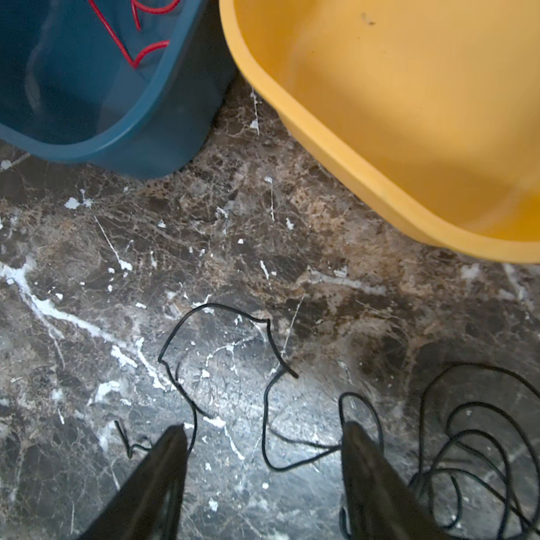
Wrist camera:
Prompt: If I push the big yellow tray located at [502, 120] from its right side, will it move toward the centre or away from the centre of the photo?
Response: Toward the centre.

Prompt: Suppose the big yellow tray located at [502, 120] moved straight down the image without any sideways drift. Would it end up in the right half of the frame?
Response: Yes.

